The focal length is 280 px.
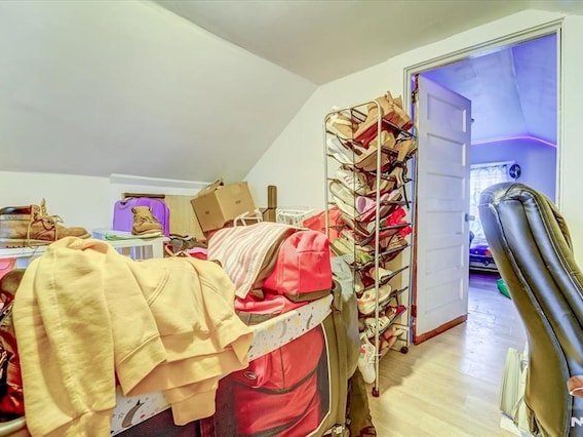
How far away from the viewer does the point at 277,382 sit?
0.82 meters

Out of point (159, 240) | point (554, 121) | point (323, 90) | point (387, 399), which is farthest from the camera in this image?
point (554, 121)

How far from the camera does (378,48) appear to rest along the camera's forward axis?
6.65 ft

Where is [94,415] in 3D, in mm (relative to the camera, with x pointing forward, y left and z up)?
(456, 309, -312)

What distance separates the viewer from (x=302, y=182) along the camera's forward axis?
9.33 ft

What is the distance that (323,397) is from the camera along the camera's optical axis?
965 mm

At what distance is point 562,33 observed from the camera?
1.44 m

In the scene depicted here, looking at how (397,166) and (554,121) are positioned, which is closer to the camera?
(397,166)

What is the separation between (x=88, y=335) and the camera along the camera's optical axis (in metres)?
0.48

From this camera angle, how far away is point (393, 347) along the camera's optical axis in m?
2.06

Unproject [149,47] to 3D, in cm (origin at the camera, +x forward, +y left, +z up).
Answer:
(188, 93, 113)

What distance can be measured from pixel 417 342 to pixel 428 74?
2.39 meters

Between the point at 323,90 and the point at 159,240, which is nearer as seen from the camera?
the point at 159,240

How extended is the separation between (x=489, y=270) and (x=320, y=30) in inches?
176

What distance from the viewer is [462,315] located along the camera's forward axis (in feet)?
8.11

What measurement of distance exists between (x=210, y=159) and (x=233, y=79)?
98cm

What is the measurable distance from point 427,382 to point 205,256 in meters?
1.53

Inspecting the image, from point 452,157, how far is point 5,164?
352 centimetres

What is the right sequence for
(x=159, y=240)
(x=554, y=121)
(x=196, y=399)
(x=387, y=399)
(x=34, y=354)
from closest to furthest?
(x=34, y=354) < (x=196, y=399) < (x=387, y=399) < (x=159, y=240) < (x=554, y=121)

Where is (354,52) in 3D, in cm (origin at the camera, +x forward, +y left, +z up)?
(209, -49, 126)

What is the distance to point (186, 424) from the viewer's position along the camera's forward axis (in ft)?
2.05

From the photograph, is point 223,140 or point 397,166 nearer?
point 397,166

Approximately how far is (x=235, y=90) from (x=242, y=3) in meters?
0.85
